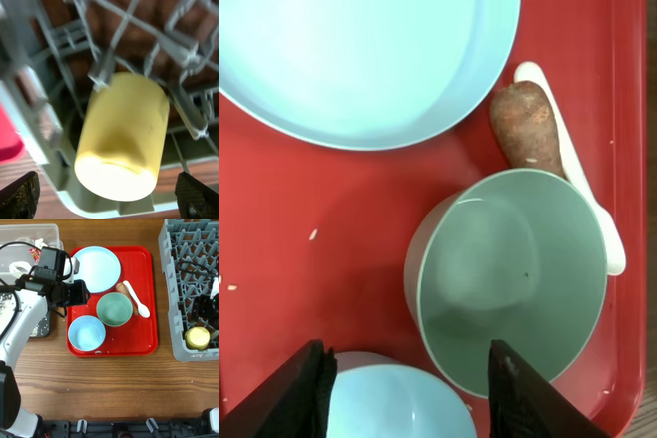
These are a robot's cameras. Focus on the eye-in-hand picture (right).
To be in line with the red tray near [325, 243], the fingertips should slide 1.7 in left.
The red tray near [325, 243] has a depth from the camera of 8.1 in.
